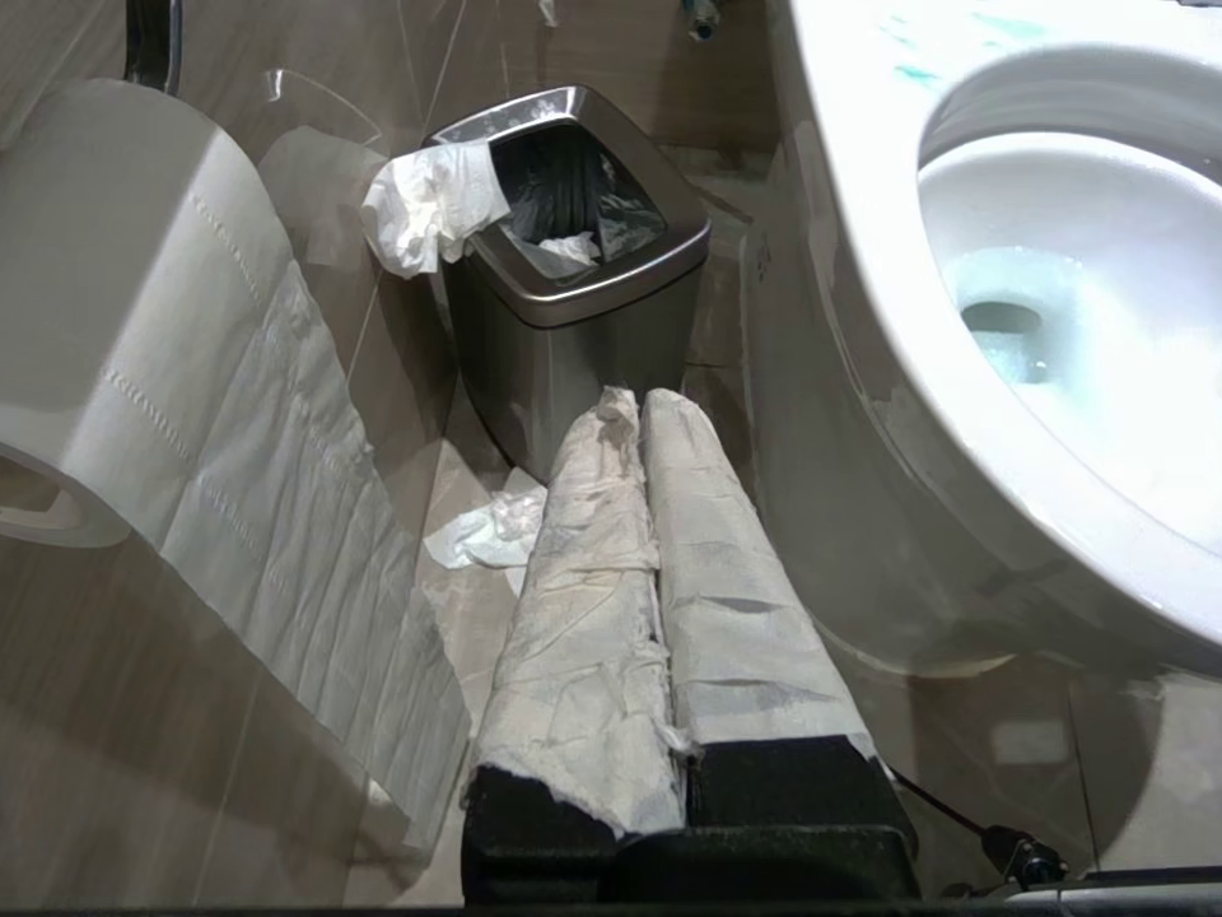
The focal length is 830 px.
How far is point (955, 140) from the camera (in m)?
0.556
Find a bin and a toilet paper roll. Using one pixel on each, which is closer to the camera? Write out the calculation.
Bin: pixel (570, 329), depth ≈ 60.4 cm
Toilet paper roll: pixel (94, 341), depth ≈ 17.5 cm
Depths: 17.5 < 60.4
Answer: toilet paper roll
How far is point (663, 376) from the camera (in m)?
0.722
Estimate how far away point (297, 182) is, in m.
0.458
